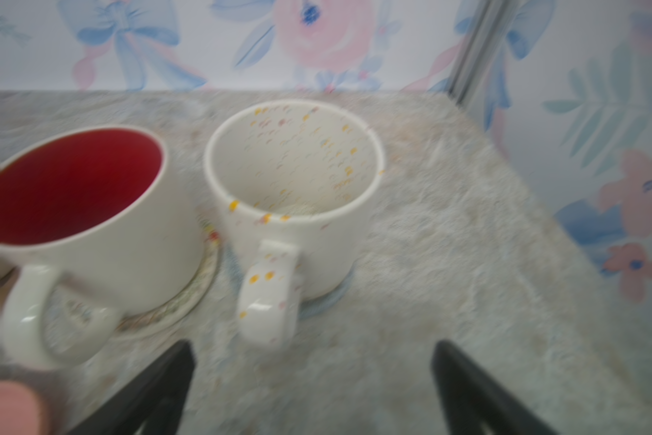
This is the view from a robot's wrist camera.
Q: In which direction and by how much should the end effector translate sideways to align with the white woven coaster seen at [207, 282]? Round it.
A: Should be 3 inches to the left.
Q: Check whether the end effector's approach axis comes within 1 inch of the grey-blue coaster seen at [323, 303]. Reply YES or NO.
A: NO
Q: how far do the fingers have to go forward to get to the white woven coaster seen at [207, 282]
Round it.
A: Approximately 3 inches.
